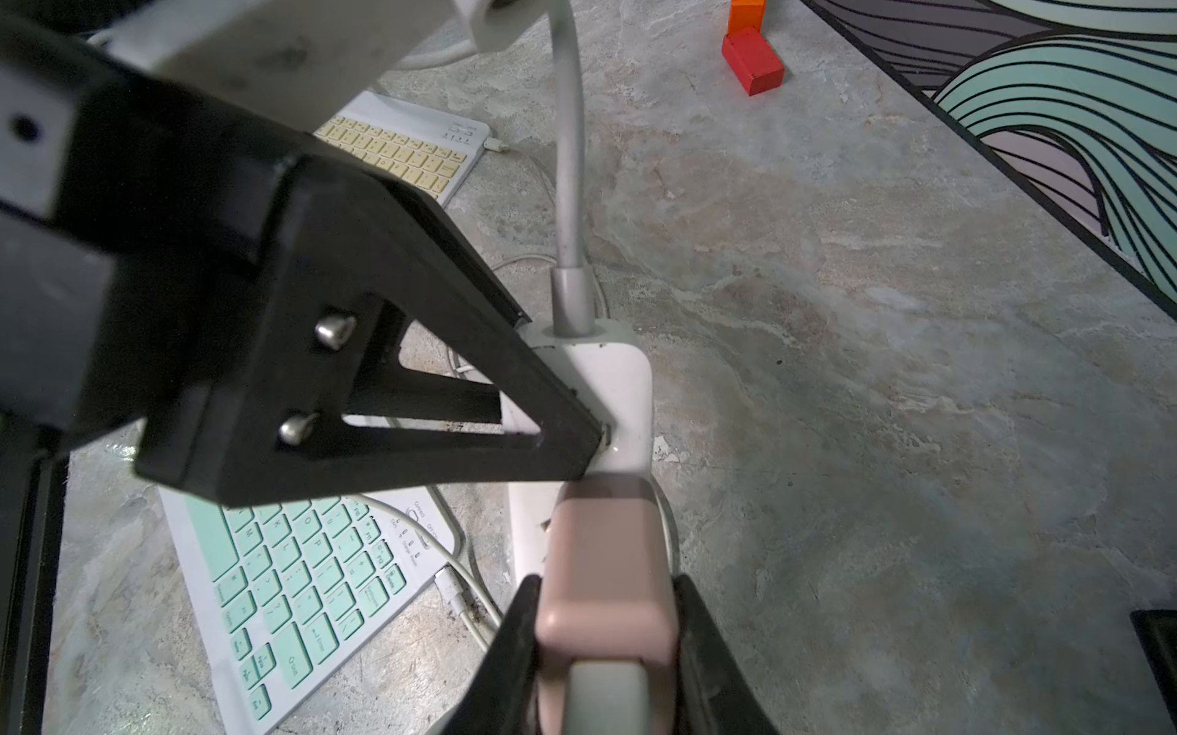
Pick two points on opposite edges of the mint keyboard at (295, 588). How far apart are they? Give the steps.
Actual size ≈ 15.3 cm
Endpoints: (197, 616), (431, 551)
Size in pixels = √((431 − 197)² + (616 − 551)²) = 243 px
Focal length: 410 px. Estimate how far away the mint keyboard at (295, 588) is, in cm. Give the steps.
Distance = focal length × actual size / size in pixels = 410 × 15.3 / 243 = 25.8 cm
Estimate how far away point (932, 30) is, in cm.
33.9
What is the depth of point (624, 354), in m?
0.11
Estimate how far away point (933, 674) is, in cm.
20.1
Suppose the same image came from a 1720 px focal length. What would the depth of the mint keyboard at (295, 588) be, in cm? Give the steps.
Distance = focal length × actual size / size in pixels = 1720 × 15.3 / 243 = 108.3 cm
